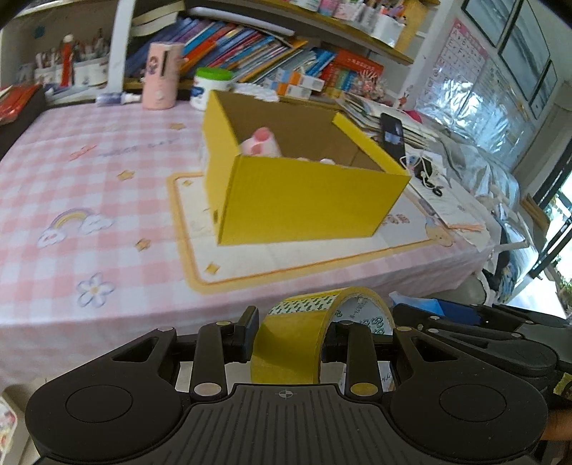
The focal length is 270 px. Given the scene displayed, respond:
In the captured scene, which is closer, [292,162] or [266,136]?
[292,162]

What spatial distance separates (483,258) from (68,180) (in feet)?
3.257

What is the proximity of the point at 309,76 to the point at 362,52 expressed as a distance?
400 millimetres

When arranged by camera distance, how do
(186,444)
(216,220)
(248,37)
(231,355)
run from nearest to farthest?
(186,444), (231,355), (216,220), (248,37)

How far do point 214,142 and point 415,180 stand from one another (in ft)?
1.891

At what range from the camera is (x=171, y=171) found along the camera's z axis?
375 mm

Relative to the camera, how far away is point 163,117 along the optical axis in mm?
503

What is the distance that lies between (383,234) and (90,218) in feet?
1.446

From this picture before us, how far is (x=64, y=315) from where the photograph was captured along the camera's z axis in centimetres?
18.2

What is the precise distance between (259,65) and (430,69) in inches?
42.09

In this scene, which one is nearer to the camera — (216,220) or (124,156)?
(216,220)

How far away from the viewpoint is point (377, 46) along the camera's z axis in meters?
0.695

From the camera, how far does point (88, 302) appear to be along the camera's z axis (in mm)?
202

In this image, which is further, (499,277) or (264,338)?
(499,277)

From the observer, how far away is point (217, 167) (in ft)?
0.958

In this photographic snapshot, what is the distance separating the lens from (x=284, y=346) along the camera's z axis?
0.108 m

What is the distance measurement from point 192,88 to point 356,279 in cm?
57.8

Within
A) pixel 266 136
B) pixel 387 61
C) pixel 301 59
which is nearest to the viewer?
pixel 266 136

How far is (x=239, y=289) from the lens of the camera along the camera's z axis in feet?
0.902

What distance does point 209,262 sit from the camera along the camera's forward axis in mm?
285

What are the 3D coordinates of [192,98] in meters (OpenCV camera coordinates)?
(-0.234, -0.364, 0.555)

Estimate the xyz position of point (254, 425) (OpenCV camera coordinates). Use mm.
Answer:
(-7, 38, 48)

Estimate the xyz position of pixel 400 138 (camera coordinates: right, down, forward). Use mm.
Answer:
(322, -309, 669)
